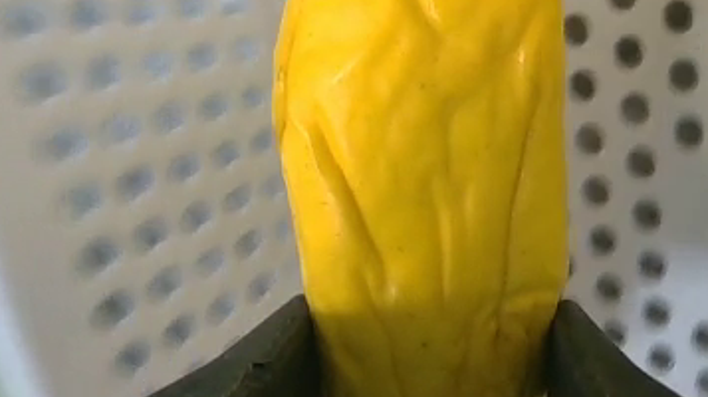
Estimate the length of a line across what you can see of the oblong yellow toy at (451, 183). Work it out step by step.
Physical span ~ 4.4 cm
Edge pixels: (285, 186), (565, 181)
Span in pixels = sqrt((565 - 285)**2 + (186 - 181)**2) = 280 px
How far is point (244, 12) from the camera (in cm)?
17.9
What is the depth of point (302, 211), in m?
0.121
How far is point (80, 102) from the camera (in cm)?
14.9
